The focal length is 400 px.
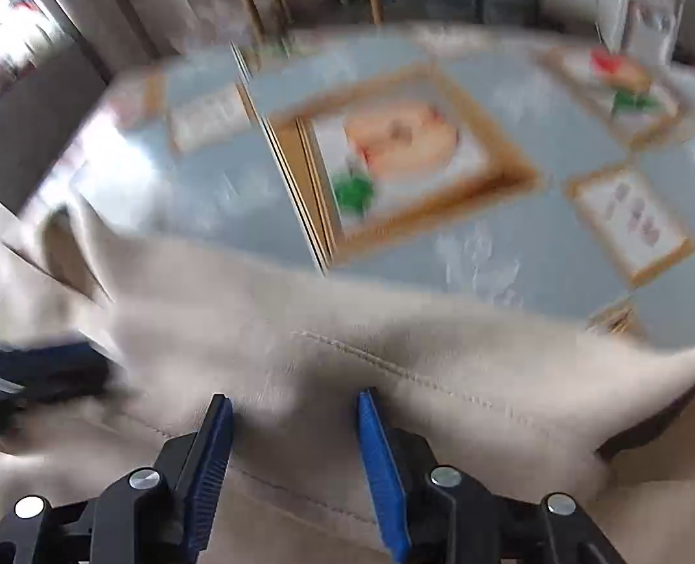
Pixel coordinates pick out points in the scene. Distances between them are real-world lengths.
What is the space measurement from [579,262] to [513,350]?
0.247 ft

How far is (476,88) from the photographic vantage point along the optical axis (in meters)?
0.25

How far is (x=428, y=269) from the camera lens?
187 mm

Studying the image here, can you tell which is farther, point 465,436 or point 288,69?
point 288,69

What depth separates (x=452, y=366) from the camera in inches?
5.54

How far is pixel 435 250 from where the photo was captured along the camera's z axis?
0.19 meters

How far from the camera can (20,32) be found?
76.5cm

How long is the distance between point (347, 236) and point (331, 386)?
0.285ft

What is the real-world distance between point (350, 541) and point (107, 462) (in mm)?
110

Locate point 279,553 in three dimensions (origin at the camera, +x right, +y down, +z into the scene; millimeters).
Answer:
(-21, 96, 115)

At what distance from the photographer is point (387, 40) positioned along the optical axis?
0.993 feet

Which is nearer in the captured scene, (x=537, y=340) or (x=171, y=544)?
(x=171, y=544)

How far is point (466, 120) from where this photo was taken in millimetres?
237

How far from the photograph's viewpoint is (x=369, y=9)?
134.4 cm

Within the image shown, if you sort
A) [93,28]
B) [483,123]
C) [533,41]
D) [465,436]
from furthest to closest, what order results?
[93,28] → [533,41] → [483,123] → [465,436]

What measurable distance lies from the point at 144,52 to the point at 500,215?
1608 mm

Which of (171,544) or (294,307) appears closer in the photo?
(171,544)

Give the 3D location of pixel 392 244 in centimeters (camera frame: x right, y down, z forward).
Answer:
(2.3, -1.9, 19.8)

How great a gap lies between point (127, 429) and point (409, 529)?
13.6 cm

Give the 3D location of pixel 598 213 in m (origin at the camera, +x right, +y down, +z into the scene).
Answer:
(0.142, -0.040, 0.190)

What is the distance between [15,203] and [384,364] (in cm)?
150.3

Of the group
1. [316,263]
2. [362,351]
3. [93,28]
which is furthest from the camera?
[93,28]

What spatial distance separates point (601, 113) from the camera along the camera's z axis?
0.748 feet
